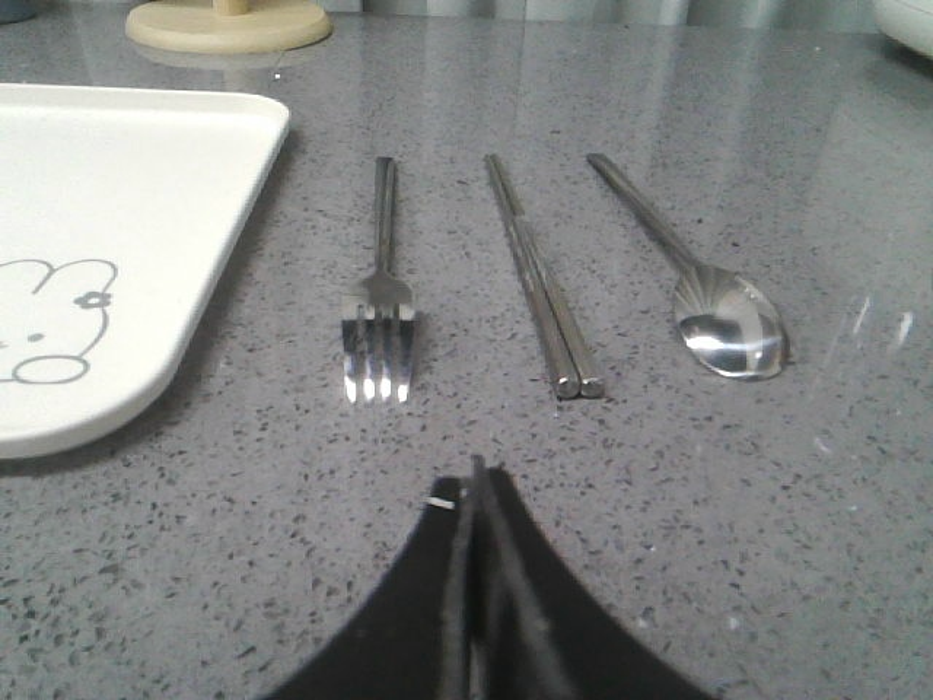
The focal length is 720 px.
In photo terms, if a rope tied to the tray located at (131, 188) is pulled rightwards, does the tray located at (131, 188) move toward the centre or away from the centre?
toward the centre
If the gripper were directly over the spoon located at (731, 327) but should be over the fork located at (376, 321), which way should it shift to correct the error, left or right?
left
